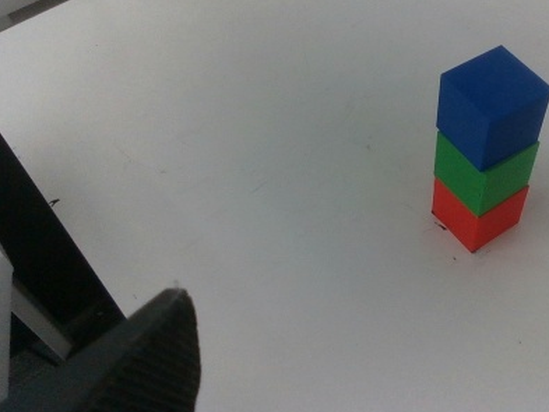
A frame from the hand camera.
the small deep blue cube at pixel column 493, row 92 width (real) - 7.2 centimeters.
